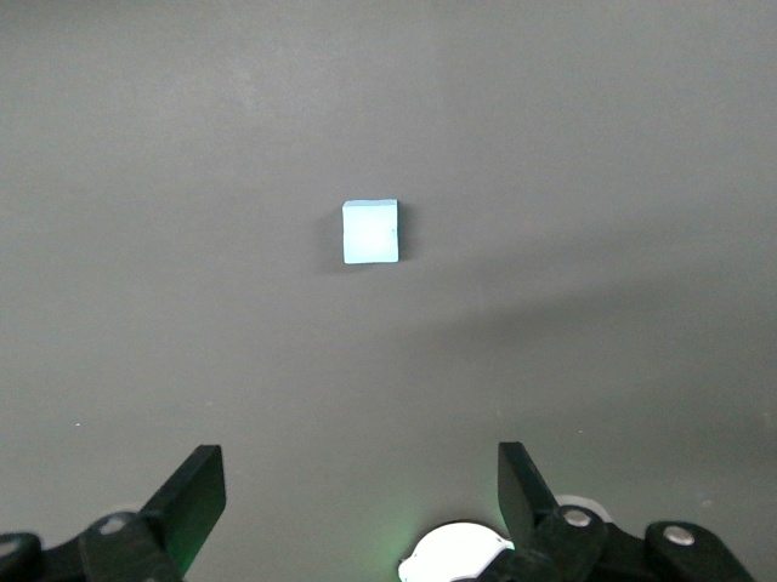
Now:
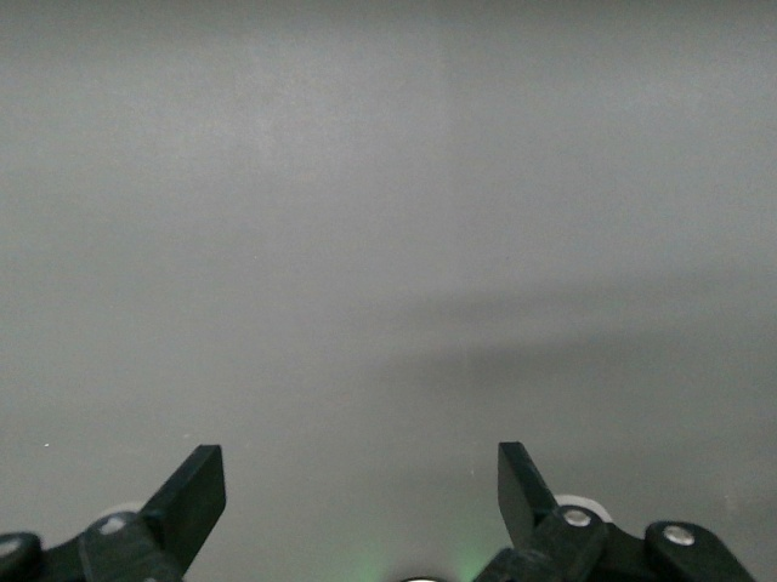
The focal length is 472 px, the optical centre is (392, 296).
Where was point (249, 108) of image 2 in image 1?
[225, 57]
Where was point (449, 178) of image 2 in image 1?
[444, 108]
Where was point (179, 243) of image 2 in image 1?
[173, 209]
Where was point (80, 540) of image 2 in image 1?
on the gripper
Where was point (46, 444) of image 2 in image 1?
[75, 425]
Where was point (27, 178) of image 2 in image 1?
[11, 160]
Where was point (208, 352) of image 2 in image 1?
[218, 318]
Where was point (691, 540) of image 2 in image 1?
on the gripper
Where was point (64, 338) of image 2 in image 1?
[76, 319]
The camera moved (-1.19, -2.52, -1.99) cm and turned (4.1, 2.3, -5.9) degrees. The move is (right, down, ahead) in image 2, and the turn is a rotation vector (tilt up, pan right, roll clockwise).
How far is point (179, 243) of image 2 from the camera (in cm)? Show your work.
Match in image 1: (173, 209)
Lens distortion: small
With the camera's turn undone = (173, 209) rotated by (-4.1, -2.3, 5.9) degrees = (161, 219)
Shift in y = 219 - 243 = -24 px
Pixels from centre = 219 - 296 = -77 px
Depth = (focal length × move down - pixels from centre × move ahead) / shift = (472 × (-2.52) - (-77) × (-1.99)) / (-24) = (-1189.44 - 153.23) / (-24) = -1342.67 / (-24) = 55.9 cm
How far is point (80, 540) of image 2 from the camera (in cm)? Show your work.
Match in image 1: it moves with the camera, so can't triangulate
Depth ≈ 10.1 cm
